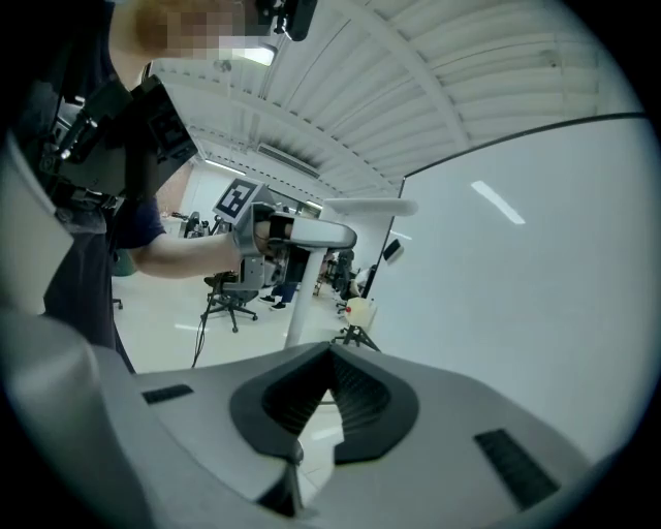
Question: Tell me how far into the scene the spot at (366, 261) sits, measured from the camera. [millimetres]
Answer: 4377

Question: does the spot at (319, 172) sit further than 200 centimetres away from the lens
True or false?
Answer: True.

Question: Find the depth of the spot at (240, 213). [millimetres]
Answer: 169

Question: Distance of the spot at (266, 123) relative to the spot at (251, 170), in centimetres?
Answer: 235.6

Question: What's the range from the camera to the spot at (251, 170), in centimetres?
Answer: 398.2

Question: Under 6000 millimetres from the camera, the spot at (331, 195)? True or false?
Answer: True.

